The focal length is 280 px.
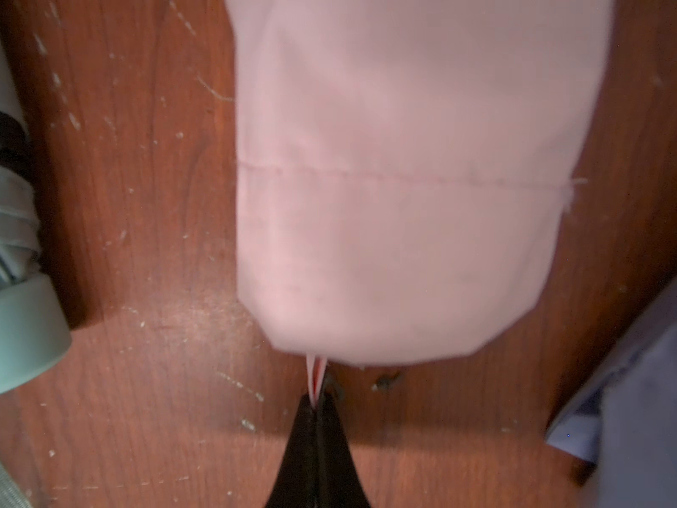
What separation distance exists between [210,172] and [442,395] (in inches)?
3.77

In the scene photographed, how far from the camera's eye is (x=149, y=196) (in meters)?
0.079

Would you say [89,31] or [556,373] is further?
[556,373]

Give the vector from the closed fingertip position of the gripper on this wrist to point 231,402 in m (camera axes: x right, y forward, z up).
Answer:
(-0.032, 0.001, 0.002)

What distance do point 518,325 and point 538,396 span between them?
0.025 m

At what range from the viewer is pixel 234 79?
0.234 feet

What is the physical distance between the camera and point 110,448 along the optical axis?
0.335 ft

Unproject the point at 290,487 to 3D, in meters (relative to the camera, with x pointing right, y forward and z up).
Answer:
(-0.011, 0.063, -0.048)

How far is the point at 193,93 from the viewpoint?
0.237 ft

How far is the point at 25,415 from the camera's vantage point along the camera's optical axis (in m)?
0.099

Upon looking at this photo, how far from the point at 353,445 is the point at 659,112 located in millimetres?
122

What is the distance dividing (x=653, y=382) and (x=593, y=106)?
0.212 ft

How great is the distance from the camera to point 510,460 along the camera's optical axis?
3.97 inches

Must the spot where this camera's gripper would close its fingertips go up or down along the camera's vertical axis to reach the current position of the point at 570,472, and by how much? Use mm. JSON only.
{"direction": "down", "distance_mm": 19}

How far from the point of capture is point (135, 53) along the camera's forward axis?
70 mm

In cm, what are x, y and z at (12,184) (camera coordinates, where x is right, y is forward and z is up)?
(-8.2, 6.6, 1.6)

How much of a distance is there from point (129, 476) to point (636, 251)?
0.597ft

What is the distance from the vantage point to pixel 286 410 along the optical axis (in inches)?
3.81

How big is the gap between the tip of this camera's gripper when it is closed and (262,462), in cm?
3.1

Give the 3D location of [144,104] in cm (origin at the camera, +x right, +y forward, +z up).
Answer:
(-5.2, 7.3, 3.7)

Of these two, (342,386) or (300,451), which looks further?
(342,386)

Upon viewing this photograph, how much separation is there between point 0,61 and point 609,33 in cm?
14.5

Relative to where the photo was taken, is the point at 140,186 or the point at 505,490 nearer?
the point at 140,186

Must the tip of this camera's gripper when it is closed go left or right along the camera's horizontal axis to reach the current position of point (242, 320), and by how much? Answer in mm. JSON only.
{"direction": "left", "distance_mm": 25}

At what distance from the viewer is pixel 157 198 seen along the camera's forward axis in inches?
3.11
